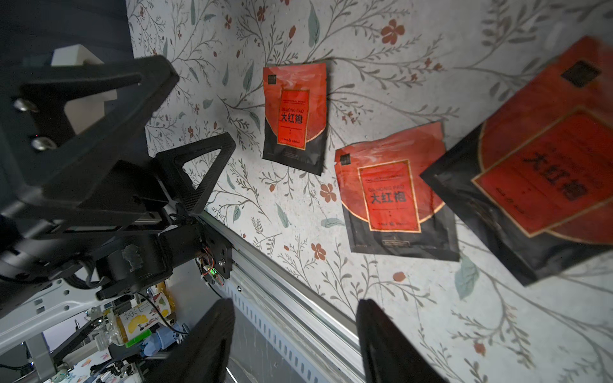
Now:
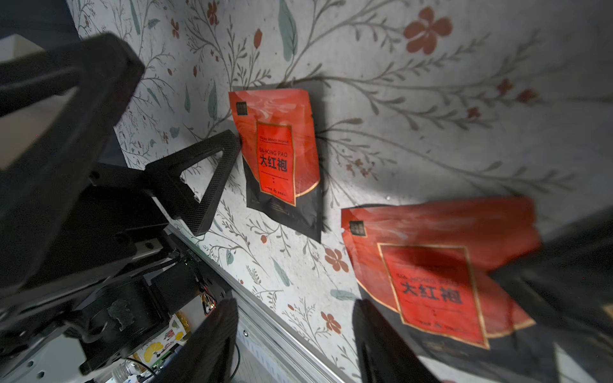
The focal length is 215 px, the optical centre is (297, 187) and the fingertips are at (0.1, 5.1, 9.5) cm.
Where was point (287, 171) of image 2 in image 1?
[302, 123]
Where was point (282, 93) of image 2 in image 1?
[305, 67]
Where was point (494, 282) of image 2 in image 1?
[423, 181]
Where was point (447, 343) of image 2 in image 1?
[397, 237]
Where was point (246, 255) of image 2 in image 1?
[253, 207]
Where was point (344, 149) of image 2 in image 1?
[342, 105]
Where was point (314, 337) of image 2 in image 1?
[303, 271]
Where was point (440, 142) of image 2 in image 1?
[397, 95]
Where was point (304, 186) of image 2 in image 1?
[313, 133]
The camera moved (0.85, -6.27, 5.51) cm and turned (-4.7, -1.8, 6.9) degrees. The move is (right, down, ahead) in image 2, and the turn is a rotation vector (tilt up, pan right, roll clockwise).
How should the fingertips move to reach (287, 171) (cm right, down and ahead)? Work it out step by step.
In image 1: (302, 123)
Lens distortion: small, but non-square pixels can throw off triangulation
Estimated depth: about 13.9 cm
Right of the camera = (x - centre x) * depth / focal length = (287 - 297) * 13.9 / 215 = -0.6 cm
Down from the camera = (y - centre y) * depth / focal length = (171 - 187) * 13.9 / 215 = -1.0 cm
Offset = (right, down, depth) - fingertips = (-0.6, -1.0, 13.9) - (0.1, 5.1, 9.5) = (-0.7, -6.1, 4.4) cm
Between the fingers? no
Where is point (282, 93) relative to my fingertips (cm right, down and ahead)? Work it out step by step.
In image 1: (305, 67)
Lens distortion: small, but non-square pixels can throw off triangulation
Estimated depth: about 12.2 cm
Right of the camera: about -0.9 cm
Down from the camera: about -5.0 cm
Offset = (right, down, depth) - fingertips = (-0.9, -5.0, 12.2) - (0.1, 5.1, 9.5) = (-1.0, -10.1, 2.7) cm
Between the fingers? no
